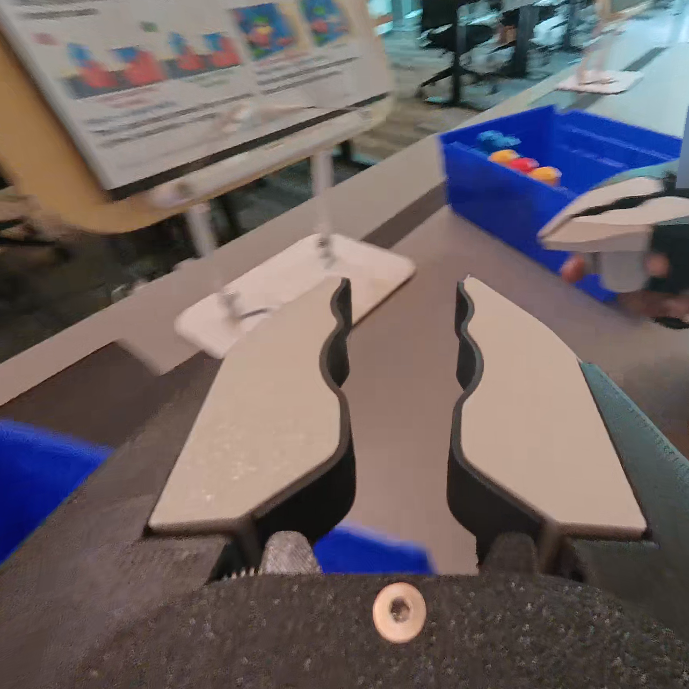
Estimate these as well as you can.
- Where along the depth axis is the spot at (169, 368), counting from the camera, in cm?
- I'd say 43.6cm.
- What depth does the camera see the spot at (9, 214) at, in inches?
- It's about 102.6in away.
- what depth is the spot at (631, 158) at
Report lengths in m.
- Approximately 0.485m.
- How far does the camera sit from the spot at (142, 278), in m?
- Around 1.743m.
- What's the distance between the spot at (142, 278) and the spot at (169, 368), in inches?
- Around 57.3in.
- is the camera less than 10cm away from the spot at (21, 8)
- no
